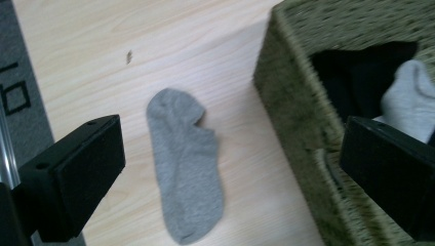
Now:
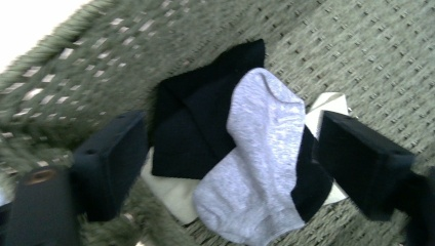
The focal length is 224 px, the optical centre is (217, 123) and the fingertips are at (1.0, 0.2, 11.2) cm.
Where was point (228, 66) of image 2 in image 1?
[379, 55]
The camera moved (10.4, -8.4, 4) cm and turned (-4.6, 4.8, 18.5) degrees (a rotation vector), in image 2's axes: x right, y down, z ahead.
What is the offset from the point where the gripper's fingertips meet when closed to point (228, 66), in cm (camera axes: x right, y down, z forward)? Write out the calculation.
In image 1: (379, 55)
Lens distortion: small
Without the rotation = (379, 55) rotated by (4.6, -4.8, -18.5) degrees = (326, -6)
Disparity in x = 326 - 228 = 98 px
Pixels from centre = 326 - 217 = 109 px
Depth = (focal length * move right - pixels from centre * move ahead) / disparity = (224 * 10.4 - 109 * 4) / 98 = (2329.6 - 436) / 98 = 1893.6 / 98 = 19.3 cm
Right of the camera = (x - centre x) * depth / focal length = (228 - 217) * 19.3 / 224 = 0.9 cm
Down from the camera = (y - centre y) * depth / focal length = (66 - 123) * 19.3 / 224 = -4.9 cm
From the fingertips = (right, down, depth) - fingertips = (0.9, -4.9, 19.3) - (1.0, 0.2, 11.2) = (-0.1, -5.1, 8.1) cm
Is that point where the fingertips would close? no
